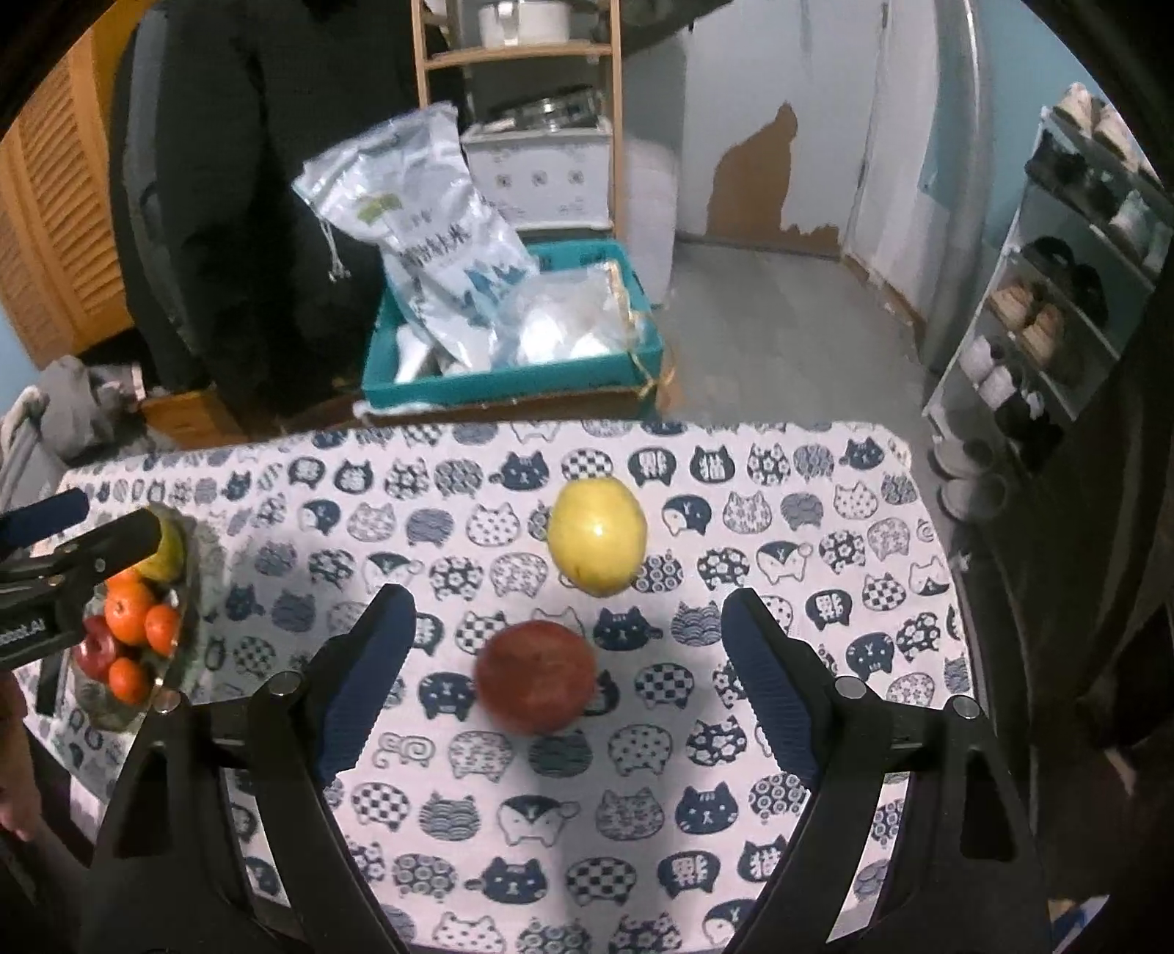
Before I do anything, I need to know how wide the yellow fruit at (599, 533) is. Report lengths in mm. Tell me briefly.

Around 69 millimeters, I'd say.

How far off is the red apple at (535, 674) from whoever took this picture? Report lengths in mm. Answer in a sentence.

It's about 232 millimeters away.

Which is the far one, the teal crate at (513, 366) or the yellow fruit at (599, 533)? Tell me briefly.

the teal crate

I'm wondering how far the teal crate at (513, 366) is from the red apple at (535, 674). Report lengths in mm. Tell me briefly.

~366 millimeters

